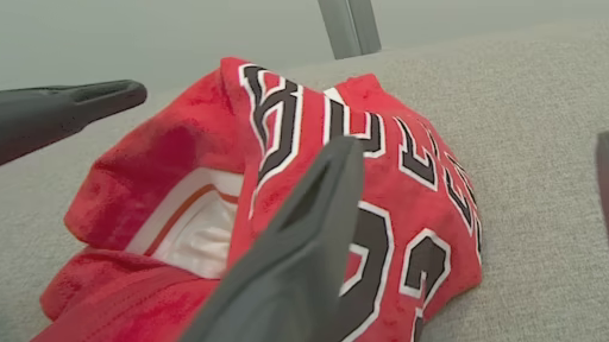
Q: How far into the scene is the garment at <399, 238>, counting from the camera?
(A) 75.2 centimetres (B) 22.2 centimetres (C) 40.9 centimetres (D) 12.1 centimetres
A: (B)
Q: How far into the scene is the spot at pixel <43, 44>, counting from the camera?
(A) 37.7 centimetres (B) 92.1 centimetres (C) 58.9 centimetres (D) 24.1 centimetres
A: (B)
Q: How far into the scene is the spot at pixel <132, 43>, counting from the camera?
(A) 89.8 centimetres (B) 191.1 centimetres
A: (A)
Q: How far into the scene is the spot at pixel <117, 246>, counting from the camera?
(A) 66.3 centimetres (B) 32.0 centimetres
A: (B)
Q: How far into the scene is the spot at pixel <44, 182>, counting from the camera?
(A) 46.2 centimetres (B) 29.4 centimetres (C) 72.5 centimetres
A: (A)
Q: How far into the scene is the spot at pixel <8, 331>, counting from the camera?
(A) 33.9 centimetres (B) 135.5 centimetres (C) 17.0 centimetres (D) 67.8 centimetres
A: (A)
